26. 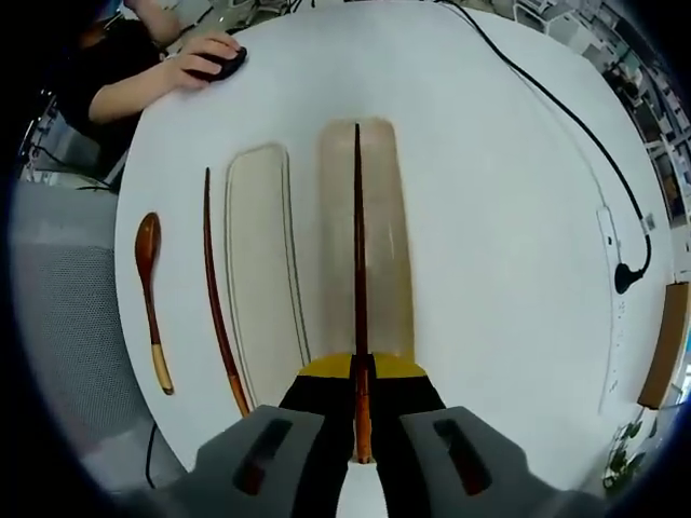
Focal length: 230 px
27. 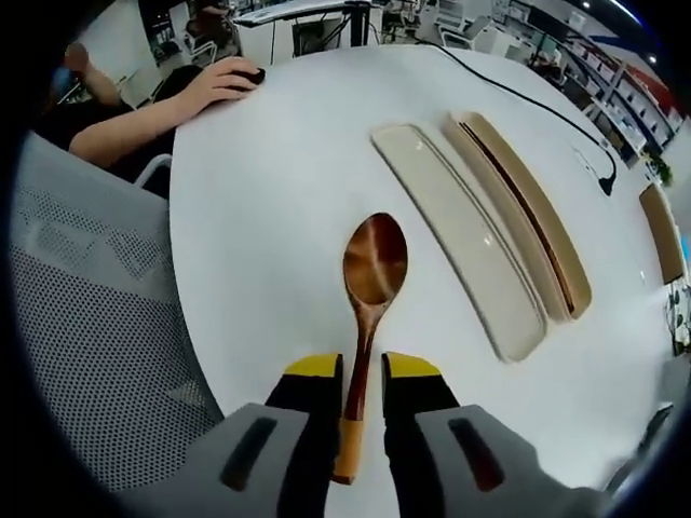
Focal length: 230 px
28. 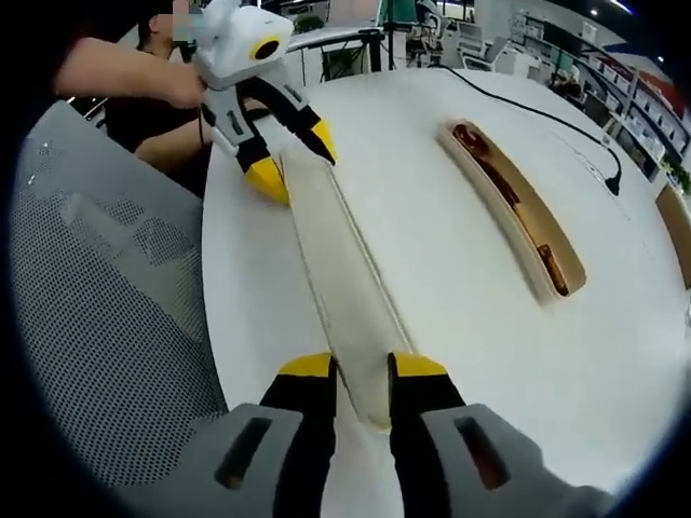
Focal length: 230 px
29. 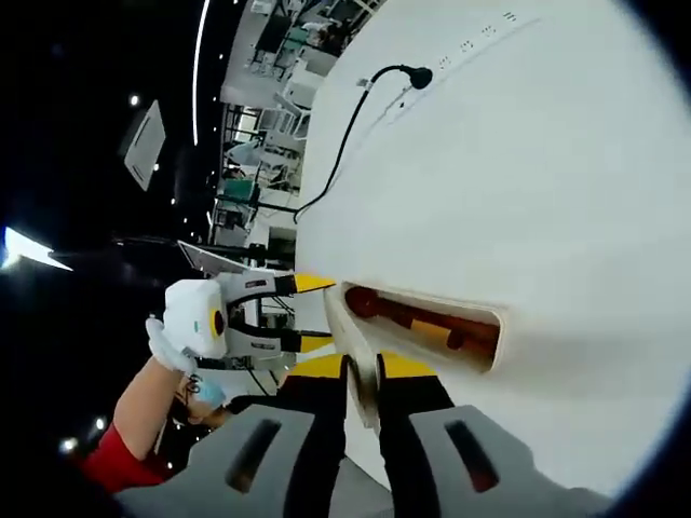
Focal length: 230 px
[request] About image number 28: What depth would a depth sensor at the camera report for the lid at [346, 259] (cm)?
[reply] Roughly 16.9 centimeters from the viewpoint.
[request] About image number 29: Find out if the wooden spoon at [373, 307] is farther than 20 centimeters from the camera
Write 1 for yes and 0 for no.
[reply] 1
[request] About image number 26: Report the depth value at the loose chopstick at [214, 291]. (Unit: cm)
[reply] Roughly 14.9 centimeters.
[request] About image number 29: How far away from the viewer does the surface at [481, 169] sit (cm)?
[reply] Roughly 17.9 centimeters.
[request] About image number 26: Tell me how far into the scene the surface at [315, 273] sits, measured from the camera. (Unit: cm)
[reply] Roughly 14.7 centimeters.
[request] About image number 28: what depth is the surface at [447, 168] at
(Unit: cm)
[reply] 22.0 centimeters or so.
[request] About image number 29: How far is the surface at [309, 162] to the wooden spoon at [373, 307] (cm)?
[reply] 55.4 centimeters or so.
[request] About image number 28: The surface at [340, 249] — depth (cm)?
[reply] About 17.4 centimeters.
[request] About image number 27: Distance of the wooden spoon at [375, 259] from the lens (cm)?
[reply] The wooden spoon at [375, 259] sits about 14.8 centimeters away.
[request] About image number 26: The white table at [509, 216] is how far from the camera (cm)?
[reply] Roughly 14.8 centimeters from the viewpoint.
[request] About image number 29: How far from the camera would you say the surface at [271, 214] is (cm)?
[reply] Approximately 192.5 centimeters.
